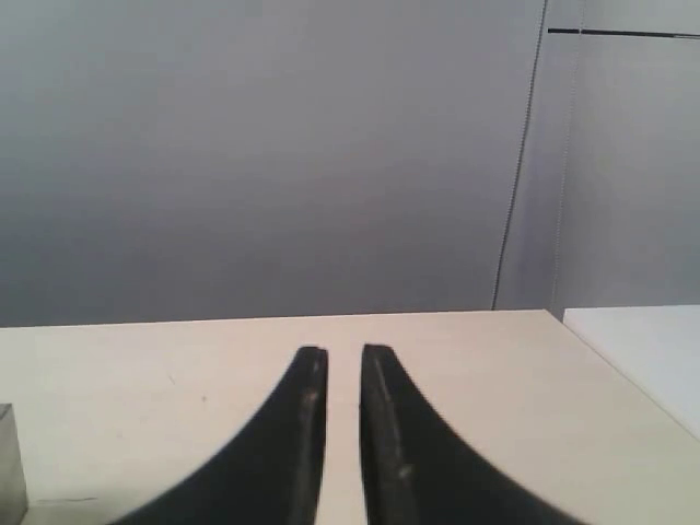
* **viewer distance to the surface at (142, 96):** 84 centimetres
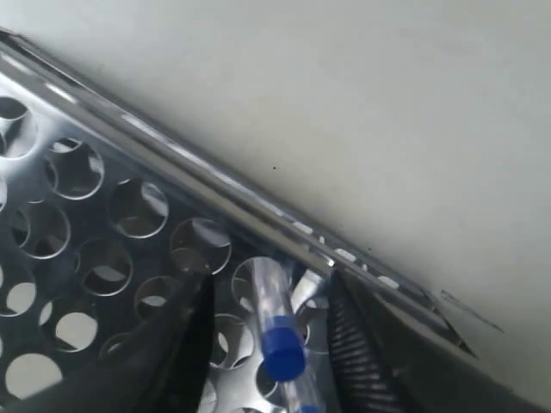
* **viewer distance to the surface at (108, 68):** 23 centimetres
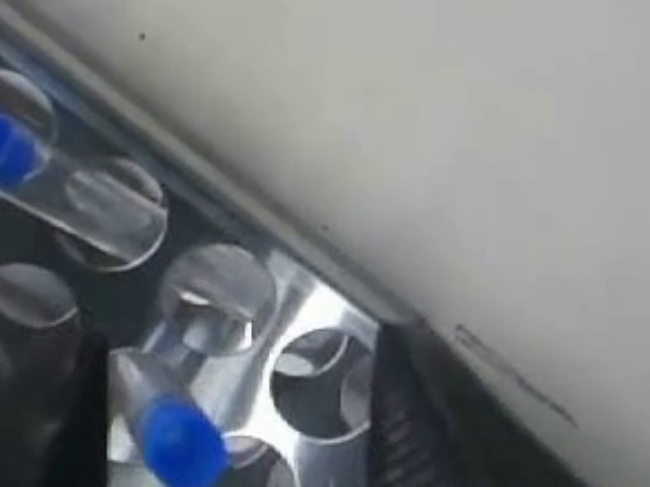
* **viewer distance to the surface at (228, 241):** 20 centimetres
